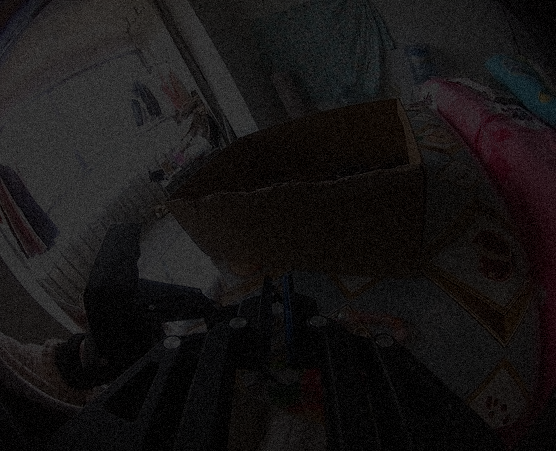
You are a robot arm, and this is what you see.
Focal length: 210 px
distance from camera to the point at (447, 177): 222 mm
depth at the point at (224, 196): 188 mm
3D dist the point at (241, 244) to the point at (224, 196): 75 mm
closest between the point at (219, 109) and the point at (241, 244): the point at (241, 244)
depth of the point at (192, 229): 278 mm
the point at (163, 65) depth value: 1815 mm
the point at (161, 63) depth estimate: 1810 mm
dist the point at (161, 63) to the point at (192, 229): 2942 mm
